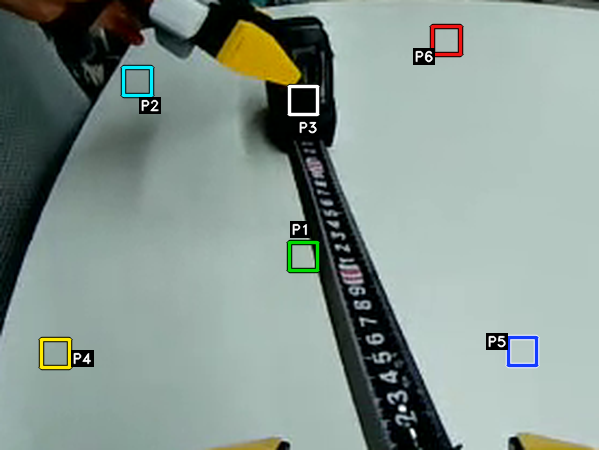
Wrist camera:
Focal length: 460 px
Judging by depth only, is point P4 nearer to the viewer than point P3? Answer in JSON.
{"answer": true}
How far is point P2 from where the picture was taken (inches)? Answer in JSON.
{"answer_in": 18.5}
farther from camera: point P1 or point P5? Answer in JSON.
{"answer": "point P1"}
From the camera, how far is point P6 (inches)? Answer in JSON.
{"answer_in": 20.0}
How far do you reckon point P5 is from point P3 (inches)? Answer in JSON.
{"answer_in": 8.3}
